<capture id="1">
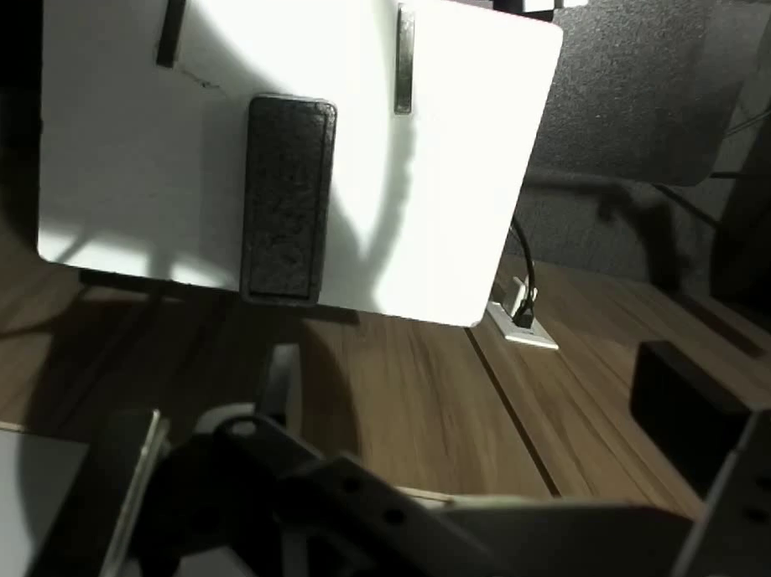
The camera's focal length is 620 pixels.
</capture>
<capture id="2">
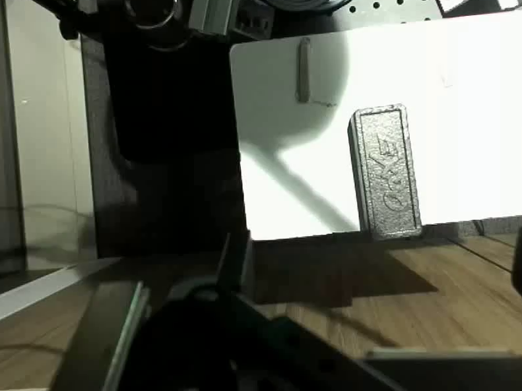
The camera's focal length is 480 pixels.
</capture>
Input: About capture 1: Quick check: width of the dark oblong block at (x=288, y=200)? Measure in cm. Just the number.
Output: 5.1
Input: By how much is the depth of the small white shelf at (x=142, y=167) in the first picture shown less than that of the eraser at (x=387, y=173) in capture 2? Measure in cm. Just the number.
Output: 8.1
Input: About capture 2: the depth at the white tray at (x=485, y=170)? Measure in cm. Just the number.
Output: 47.3
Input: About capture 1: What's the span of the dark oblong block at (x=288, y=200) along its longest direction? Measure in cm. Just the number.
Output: 12.7
